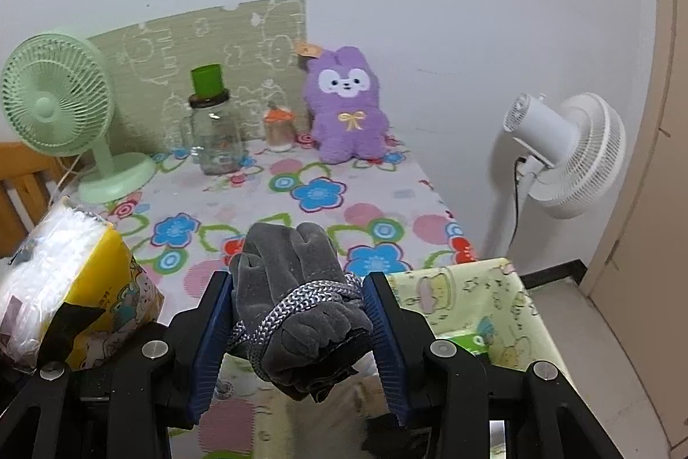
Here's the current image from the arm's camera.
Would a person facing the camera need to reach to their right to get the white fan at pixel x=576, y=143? no
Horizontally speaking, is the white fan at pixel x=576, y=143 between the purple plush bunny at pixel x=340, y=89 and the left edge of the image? no
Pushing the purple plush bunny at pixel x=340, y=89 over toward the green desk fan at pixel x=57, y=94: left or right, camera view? left
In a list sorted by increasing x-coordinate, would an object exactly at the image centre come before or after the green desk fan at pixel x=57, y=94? after
